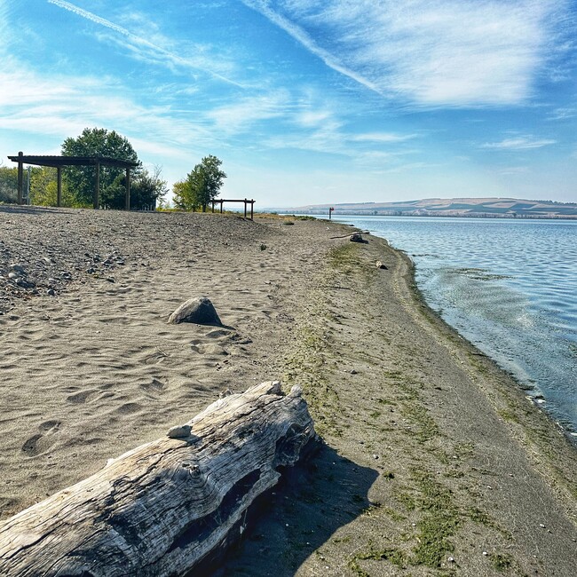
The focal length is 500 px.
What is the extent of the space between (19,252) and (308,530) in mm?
10424

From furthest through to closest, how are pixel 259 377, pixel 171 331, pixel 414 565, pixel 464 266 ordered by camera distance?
pixel 464 266, pixel 171 331, pixel 259 377, pixel 414 565

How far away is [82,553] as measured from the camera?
2.63 meters

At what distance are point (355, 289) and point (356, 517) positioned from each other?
11.6 m

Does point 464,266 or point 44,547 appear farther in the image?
point 464,266

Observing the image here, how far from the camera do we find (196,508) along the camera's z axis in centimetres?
321

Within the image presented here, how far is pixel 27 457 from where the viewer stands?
14.3 ft

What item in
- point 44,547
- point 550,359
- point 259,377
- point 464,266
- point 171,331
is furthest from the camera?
point 464,266

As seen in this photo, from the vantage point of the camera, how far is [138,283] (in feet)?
38.4

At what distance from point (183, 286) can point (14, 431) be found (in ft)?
24.3

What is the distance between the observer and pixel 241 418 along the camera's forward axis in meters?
4.16

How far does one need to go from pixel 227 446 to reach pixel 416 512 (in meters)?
1.75

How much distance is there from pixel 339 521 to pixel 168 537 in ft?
5.25

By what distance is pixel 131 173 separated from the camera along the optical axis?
4931 cm

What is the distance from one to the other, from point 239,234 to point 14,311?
18415 millimetres

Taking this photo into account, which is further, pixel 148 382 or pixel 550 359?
pixel 550 359

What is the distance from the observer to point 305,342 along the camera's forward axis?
8.87 meters

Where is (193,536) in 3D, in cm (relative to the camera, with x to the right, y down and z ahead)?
(-59, 156, 316)

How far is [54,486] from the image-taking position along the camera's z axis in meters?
3.99

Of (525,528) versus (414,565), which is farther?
(525,528)

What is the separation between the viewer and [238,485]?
369 cm

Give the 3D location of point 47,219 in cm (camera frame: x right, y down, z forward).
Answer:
(-878, -251, 1833)

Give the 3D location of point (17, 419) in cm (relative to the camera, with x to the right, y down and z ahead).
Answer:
(-266, 128, 493)
